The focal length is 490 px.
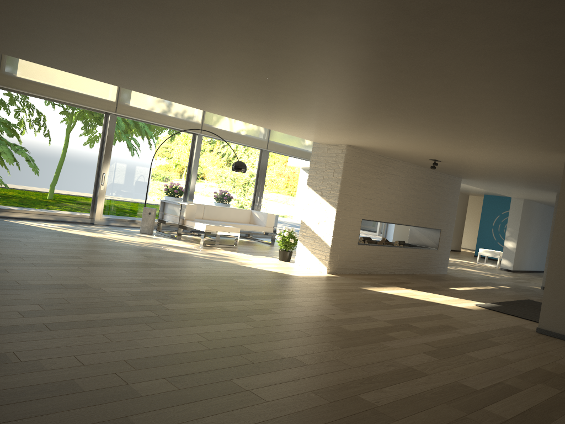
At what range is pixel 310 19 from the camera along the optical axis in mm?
2517

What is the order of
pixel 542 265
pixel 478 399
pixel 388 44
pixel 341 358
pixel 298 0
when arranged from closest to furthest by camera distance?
pixel 298 0
pixel 388 44
pixel 478 399
pixel 341 358
pixel 542 265

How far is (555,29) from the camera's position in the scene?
2188 millimetres

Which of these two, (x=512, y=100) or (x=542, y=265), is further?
(x=542, y=265)

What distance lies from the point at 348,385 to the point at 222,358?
2.53 ft

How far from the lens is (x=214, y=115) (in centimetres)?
1042

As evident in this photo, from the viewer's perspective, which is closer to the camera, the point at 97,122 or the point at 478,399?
the point at 478,399

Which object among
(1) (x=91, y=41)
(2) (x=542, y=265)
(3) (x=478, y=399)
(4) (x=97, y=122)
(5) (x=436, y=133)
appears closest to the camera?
(3) (x=478, y=399)

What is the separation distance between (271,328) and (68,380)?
5.75 ft

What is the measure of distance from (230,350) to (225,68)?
2.11 meters

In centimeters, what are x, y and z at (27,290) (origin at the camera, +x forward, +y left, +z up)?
(386, 201, -67)

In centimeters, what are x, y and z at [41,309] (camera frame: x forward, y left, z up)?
(340, 168, -73)

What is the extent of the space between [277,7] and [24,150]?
720 centimetres

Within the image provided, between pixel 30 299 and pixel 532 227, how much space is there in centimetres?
1316

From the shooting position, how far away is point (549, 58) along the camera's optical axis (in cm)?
256

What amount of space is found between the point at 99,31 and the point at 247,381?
248 cm

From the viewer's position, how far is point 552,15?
6.74 feet

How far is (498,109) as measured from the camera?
3.79 m

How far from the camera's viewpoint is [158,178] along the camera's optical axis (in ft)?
32.3

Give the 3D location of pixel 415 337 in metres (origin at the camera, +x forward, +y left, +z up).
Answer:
(4.27, -1.16, -1.15)

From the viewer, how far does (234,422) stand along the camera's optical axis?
2185mm

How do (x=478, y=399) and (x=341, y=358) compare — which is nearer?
(x=478, y=399)

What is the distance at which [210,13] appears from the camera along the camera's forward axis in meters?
2.65
